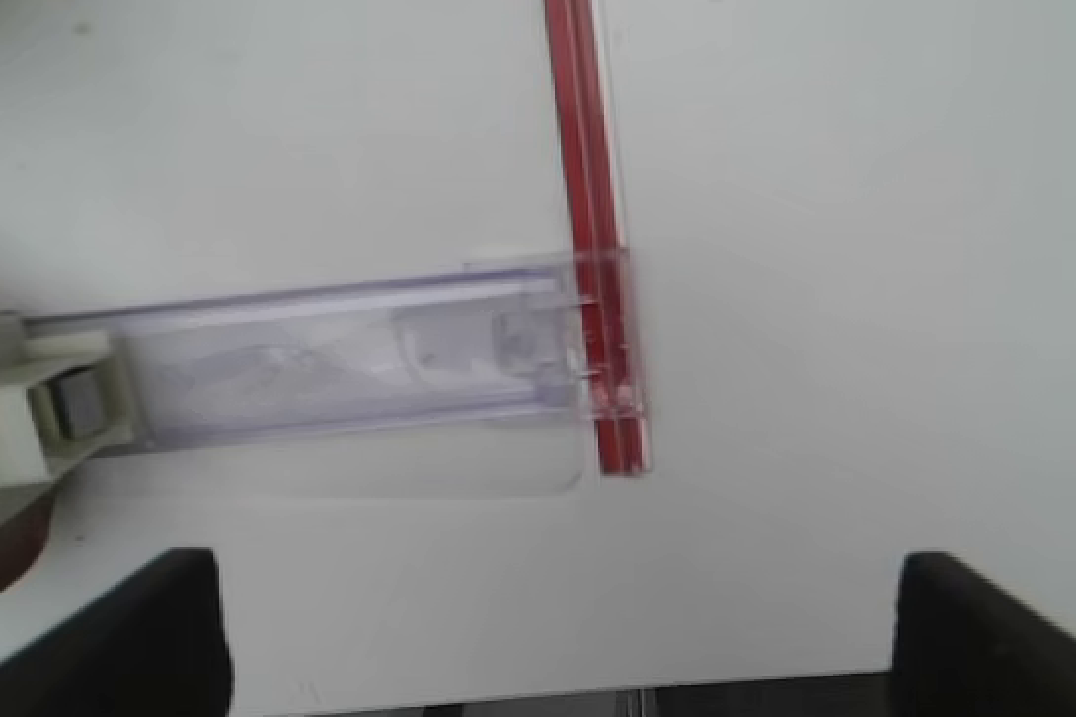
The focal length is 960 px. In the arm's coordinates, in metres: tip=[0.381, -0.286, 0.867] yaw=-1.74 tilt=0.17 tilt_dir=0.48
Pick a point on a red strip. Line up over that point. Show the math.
Red strip: at (599, 328)
Going straight down, the gripper lands at: (606, 392)
Offset right in the image ≈ -0.002 m
Offset up in the image ≈ 0.015 m
Image right, in the arm's axes = (cos(yaw), sin(yaw)) = (cos(-1.74), sin(-1.74)) = (-0.168, -0.986)
Image up, in the arm's axes = (-sin(yaw), cos(yaw)) = (0.986, -0.168)
Move = offset right × image right + offset up × image up = -0.002 × (-0.168, -0.986) + 0.015 × (0.986, -0.168) = (0.015, -0.001) m
New position = tip + move = (0.381, -0.286) + (0.015, -0.001) = (0.396, -0.287) m
Length of the move = √(0.015² + (-0.001)²) = 0.015 m
Lined up before moving (within 0.02 m)? 0.015 < 0.02, so yes
